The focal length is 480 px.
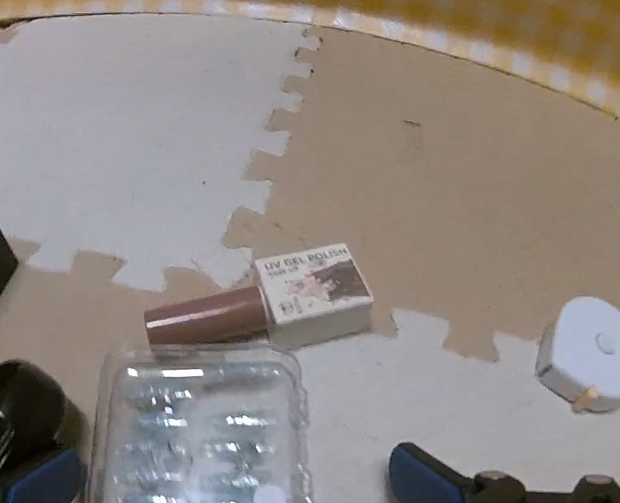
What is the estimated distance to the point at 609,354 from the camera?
0.602 feet

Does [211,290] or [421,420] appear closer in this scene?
[421,420]

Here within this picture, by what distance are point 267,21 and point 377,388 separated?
13.30 inches

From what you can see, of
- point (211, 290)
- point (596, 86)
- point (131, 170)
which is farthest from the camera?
point (596, 86)

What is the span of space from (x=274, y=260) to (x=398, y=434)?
8.1cm

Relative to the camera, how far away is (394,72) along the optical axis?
1.141ft

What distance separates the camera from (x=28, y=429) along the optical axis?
4.29 inches

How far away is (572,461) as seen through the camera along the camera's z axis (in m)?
0.166

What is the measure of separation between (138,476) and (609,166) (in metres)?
0.367

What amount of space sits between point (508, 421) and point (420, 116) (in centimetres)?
20.6

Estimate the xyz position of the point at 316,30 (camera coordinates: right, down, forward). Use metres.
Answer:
(0.011, -0.189, 0.384)

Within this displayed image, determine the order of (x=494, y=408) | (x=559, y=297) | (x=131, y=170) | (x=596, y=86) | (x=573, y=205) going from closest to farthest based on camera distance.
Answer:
(x=494, y=408) → (x=559, y=297) → (x=131, y=170) → (x=573, y=205) → (x=596, y=86)

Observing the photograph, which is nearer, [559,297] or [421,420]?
[421,420]

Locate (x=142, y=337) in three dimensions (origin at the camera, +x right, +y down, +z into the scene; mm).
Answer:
(-66, 33, 182)

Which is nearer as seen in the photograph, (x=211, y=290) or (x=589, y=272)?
(x=211, y=290)

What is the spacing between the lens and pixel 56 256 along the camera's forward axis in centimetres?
20.5

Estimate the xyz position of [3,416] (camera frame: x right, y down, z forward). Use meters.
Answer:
(-0.081, 0.042, 0.105)

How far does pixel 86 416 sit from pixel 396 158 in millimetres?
210

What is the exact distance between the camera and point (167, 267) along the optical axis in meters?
0.207

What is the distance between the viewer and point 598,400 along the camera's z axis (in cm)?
17.5

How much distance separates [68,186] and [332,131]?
0.504 ft

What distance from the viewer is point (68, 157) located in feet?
0.829

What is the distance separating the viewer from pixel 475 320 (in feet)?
0.677
